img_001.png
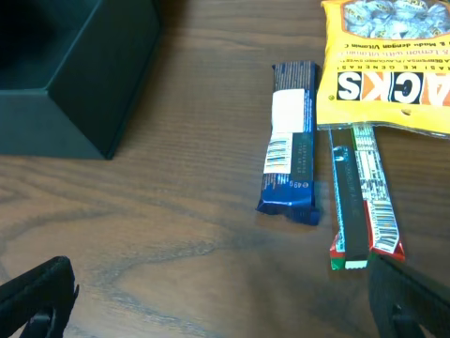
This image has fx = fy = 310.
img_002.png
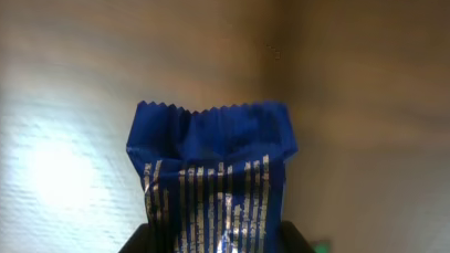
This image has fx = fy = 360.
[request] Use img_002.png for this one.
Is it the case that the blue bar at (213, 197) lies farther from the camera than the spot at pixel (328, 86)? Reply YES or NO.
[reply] NO
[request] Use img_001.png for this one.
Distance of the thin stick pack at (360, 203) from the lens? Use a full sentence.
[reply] Seen from the camera, the thin stick pack at (360, 203) lies at a depth of 17.8 cm.
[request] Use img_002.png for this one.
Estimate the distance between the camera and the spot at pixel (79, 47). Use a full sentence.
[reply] Relative to the camera, the spot at pixel (79, 47) sits at a depth of 15.3 cm.
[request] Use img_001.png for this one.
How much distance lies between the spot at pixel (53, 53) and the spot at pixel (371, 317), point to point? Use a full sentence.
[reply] The estimated distance from the spot at pixel (371, 317) to the spot at pixel (53, 53) is 38.1 cm.
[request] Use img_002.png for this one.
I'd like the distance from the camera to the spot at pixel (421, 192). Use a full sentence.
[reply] The camera sees the spot at pixel (421, 192) at a depth of 19.6 cm.
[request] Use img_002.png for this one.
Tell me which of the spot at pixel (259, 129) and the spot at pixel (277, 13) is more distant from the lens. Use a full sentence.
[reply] Comparing how far the spot at pixel (259, 129) and the spot at pixel (277, 13) are from the camera, the farther is the spot at pixel (277, 13).
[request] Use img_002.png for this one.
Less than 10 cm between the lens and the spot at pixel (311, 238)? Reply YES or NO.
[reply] NO
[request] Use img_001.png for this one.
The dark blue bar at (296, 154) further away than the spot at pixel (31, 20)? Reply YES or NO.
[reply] NO
